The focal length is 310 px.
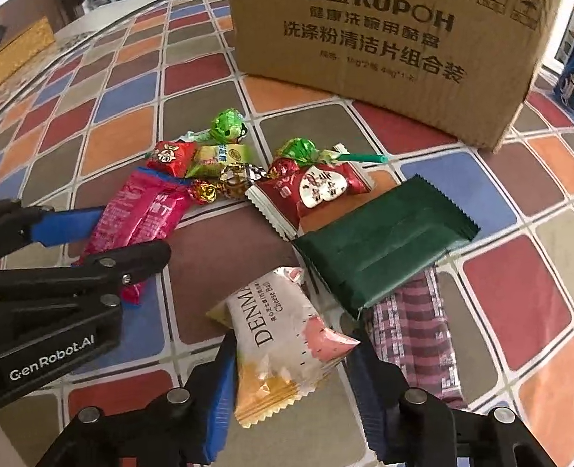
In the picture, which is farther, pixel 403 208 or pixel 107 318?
pixel 403 208

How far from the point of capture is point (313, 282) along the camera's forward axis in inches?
5.83

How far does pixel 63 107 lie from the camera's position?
28.0cm

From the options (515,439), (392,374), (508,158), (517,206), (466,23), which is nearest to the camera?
(515,439)

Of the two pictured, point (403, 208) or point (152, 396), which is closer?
point (152, 396)

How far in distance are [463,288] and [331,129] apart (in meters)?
0.137

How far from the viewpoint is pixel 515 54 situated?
12.3 cm

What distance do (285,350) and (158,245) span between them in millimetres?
88

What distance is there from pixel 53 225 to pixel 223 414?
131mm

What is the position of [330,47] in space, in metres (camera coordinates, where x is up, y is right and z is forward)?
(0.134, 0.030, 0.193)

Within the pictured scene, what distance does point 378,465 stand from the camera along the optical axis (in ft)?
0.326

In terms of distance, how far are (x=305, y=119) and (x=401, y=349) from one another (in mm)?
169

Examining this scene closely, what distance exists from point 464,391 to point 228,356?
0.109 m

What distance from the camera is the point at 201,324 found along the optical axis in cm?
13.9

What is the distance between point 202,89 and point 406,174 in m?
0.190

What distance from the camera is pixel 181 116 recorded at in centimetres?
23.0

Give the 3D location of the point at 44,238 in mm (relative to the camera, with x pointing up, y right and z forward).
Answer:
(0, -127, 126)

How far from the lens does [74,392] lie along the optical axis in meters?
0.118

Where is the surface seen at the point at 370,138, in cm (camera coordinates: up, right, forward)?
(6.6, 5.7, 20.3)

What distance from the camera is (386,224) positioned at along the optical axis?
14.3 centimetres

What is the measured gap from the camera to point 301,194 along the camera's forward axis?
0.154 metres

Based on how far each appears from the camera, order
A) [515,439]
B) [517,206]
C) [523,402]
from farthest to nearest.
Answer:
[517,206]
[523,402]
[515,439]

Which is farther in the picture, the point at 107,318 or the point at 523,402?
the point at 523,402
